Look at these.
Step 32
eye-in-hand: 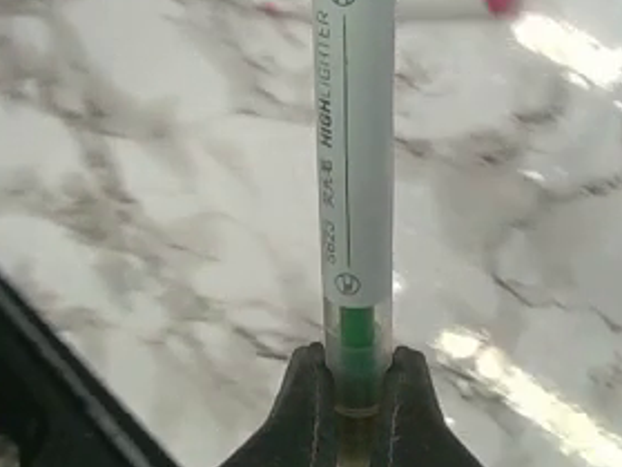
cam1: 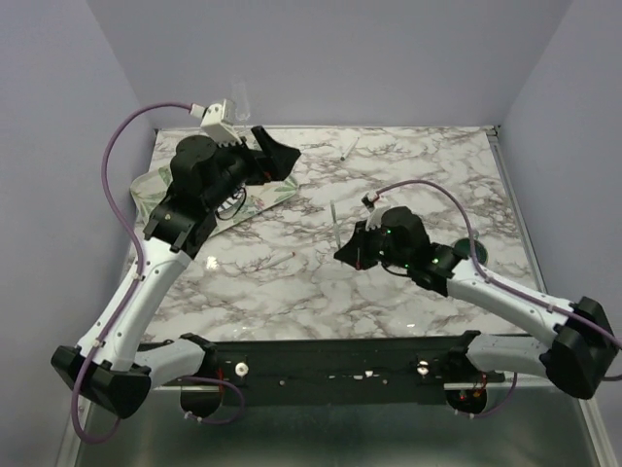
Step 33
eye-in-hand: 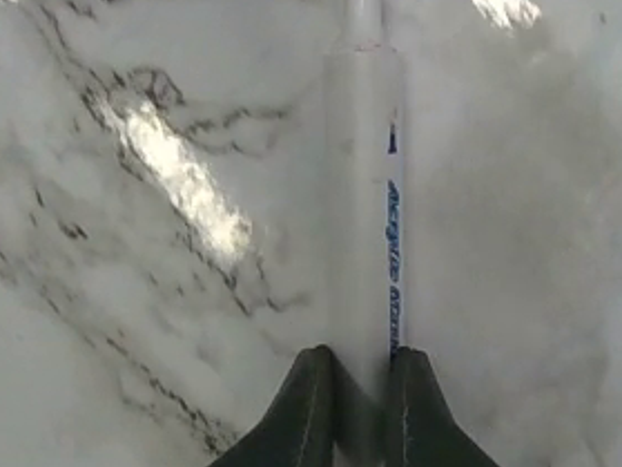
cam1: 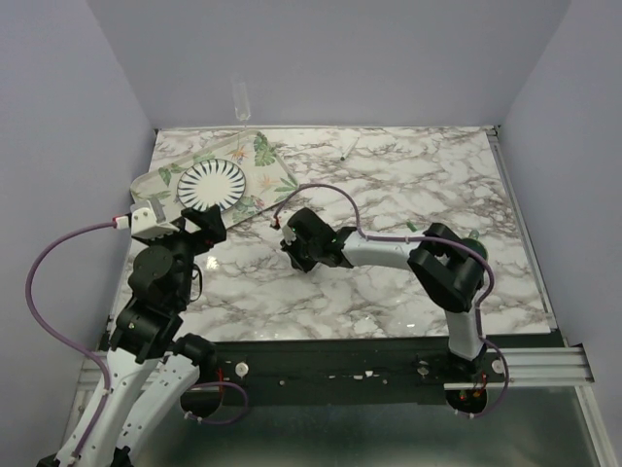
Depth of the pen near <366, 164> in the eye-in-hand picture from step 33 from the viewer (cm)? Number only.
14.3

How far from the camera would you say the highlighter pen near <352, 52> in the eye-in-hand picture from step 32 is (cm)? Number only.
10.5

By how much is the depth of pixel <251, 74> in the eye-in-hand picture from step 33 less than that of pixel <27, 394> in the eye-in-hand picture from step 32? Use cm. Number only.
29.5

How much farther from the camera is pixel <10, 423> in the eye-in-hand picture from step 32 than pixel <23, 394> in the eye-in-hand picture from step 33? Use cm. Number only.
28.3

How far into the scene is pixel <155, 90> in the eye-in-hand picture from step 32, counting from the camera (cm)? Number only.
41.9

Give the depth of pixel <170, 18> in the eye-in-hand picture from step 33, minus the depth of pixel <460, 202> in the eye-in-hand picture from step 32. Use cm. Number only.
-16.7

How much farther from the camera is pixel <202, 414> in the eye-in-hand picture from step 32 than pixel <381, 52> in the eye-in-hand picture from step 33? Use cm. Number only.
23.9

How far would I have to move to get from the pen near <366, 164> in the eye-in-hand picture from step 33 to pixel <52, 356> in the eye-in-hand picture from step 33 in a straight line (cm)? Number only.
6.8

